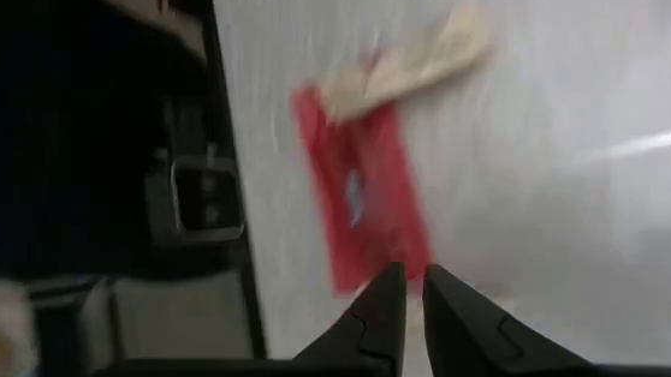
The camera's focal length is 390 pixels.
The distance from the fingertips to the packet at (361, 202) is 93 millimeters.
